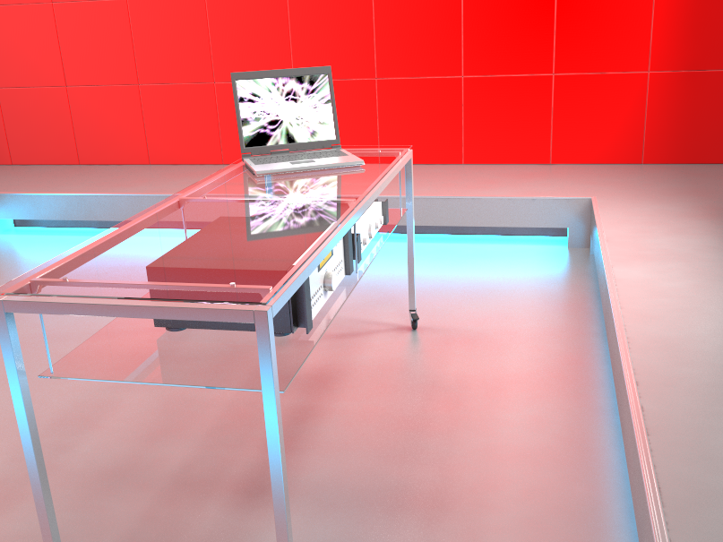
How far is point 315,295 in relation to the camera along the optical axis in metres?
1.83

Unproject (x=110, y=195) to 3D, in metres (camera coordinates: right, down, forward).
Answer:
(-1.36, -0.41, 4.33)

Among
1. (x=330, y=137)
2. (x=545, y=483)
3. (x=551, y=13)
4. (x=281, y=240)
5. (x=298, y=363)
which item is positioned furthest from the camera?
(x=551, y=13)

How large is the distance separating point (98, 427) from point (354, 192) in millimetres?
1061

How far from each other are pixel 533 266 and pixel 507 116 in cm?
123

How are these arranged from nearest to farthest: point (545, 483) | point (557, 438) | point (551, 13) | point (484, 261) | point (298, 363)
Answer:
1. point (298, 363)
2. point (545, 483)
3. point (557, 438)
4. point (484, 261)
5. point (551, 13)

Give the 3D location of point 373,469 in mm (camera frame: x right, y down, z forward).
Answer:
(31, 529, 2104)

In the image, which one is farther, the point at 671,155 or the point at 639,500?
the point at 671,155

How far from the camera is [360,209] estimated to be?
205cm

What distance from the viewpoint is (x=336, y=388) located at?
2.56 metres

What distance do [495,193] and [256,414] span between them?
1.97 meters

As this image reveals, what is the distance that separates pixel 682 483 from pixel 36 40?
473cm

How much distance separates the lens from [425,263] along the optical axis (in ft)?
12.2

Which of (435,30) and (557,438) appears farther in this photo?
(435,30)

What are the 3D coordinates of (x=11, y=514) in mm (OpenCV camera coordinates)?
(-878, 611, 1993)

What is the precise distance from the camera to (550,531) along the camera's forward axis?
1.82 metres

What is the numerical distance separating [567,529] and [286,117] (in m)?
1.56

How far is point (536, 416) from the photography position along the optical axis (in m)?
2.33

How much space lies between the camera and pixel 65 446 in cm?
230

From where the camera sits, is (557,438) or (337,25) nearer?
(557,438)

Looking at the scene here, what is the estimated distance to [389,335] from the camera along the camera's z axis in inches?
116

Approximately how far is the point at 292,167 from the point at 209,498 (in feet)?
3.27

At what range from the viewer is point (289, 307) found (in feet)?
5.66
